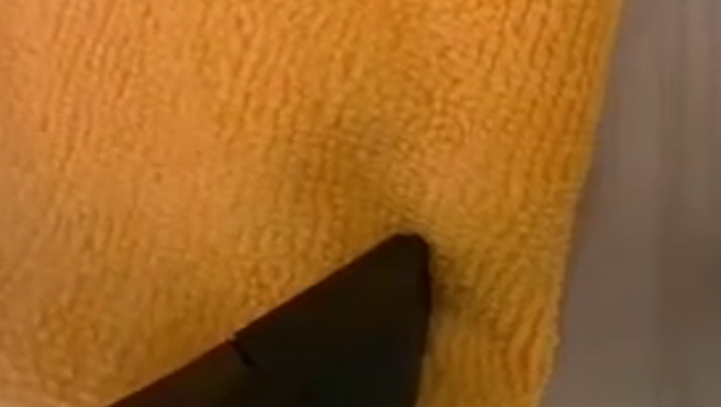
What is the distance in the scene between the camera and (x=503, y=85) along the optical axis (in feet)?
0.331

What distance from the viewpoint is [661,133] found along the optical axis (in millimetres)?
103

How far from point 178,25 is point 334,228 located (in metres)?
0.033

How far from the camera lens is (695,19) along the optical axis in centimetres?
10.0

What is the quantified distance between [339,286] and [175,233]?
34 mm

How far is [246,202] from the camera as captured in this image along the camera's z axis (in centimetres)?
11.4

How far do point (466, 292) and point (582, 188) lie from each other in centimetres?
1.9

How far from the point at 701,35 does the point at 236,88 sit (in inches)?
2.33

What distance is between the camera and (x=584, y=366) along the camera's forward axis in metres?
0.108

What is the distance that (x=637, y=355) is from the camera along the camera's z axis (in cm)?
10.6

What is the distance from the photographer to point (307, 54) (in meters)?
0.110

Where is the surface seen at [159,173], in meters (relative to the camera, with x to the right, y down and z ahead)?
(-0.025, -0.004, 0.117)

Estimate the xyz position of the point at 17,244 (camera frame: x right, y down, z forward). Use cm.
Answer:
(-4.4, 0.5, 12.2)

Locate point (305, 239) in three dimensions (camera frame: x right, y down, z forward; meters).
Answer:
(-0.006, 0.004, 0.112)

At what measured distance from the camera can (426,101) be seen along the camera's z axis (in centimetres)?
10.5

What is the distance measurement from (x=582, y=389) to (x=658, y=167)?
0.030 metres

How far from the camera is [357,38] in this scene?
4.23 inches
